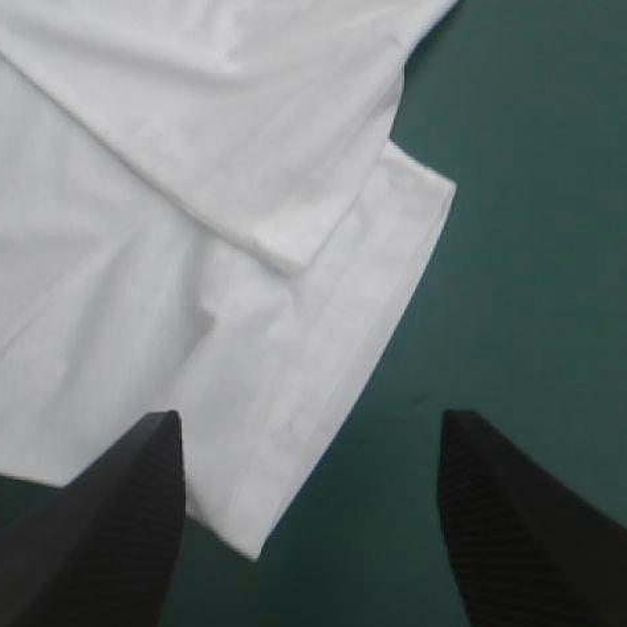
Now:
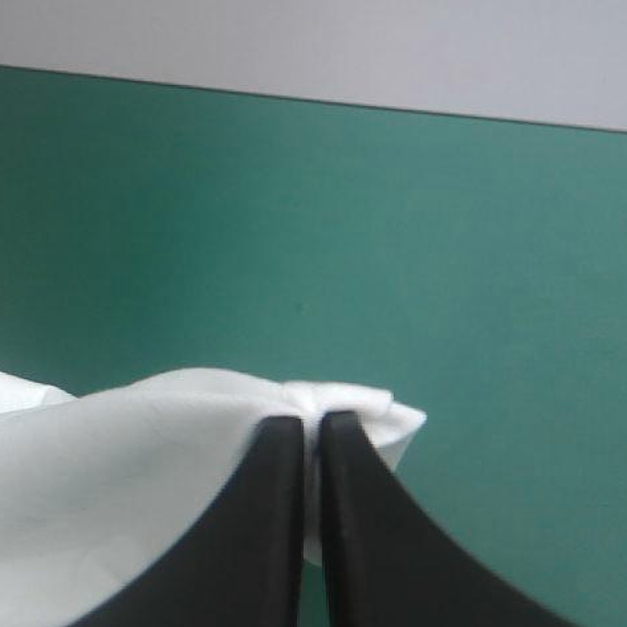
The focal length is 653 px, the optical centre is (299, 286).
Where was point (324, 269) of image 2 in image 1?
out of view
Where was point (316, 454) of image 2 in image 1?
on the gripper
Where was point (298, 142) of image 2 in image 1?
out of view
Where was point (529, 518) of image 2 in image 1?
out of view
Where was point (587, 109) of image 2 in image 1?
out of view
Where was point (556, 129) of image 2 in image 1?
out of view
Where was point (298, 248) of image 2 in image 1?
out of view
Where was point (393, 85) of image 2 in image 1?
out of view
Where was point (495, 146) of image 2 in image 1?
out of view
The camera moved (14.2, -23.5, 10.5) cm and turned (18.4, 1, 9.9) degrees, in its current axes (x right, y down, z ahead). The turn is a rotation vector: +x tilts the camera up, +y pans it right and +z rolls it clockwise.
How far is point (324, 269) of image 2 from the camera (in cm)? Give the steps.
In image 1: out of view, so can't triangulate
Estimated depth ≈ 34.3 cm
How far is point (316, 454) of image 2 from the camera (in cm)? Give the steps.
In image 1: it moves with the camera, so can't triangulate
Estimated depth ≈ 10.8 cm
